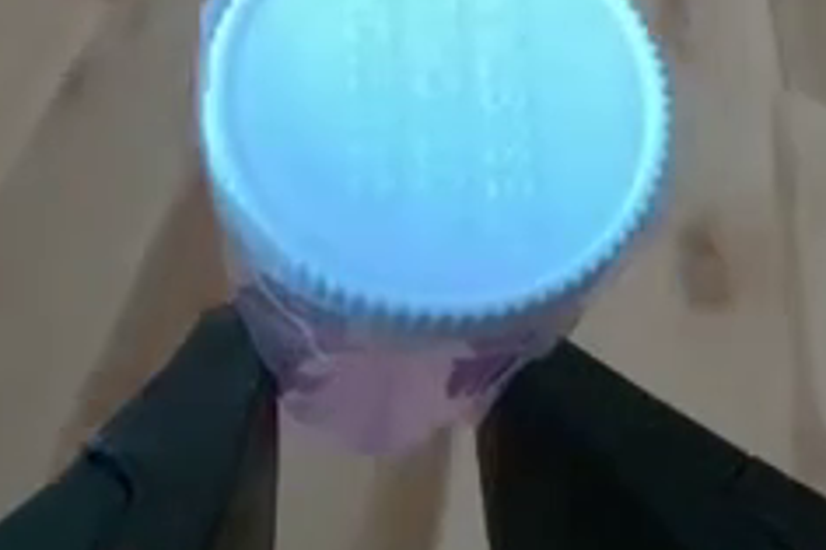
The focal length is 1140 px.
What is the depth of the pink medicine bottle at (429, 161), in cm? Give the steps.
Real size: about 2.8 cm
Edge pixels: (220, 217), (671, 98)
Size in the image = sqrt((671 - 220)^2 + (217 - 98)^2) = 466 px
Depth = focal length * real size / size in the image = 1140 * 2.8 / 466 = 6.8 cm
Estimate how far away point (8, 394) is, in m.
0.262
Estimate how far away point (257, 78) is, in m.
0.067
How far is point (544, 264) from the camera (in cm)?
6.4
